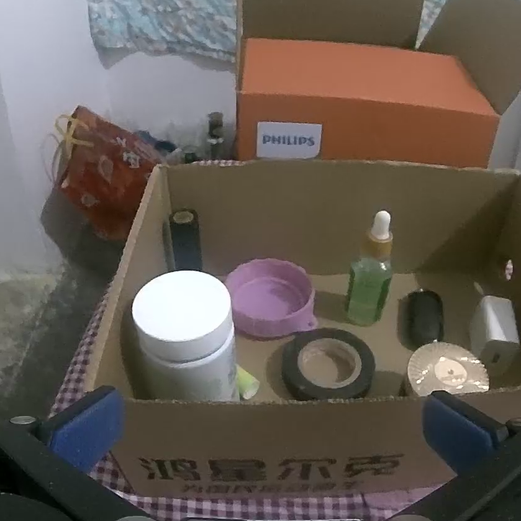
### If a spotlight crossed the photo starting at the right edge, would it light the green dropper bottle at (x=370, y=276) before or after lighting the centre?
Before

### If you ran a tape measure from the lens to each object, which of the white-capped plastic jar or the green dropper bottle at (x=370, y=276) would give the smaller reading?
The white-capped plastic jar

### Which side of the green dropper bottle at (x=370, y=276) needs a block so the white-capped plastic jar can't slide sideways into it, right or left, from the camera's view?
Left

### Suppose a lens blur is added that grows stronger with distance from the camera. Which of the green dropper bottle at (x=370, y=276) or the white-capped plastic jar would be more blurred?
The green dropper bottle

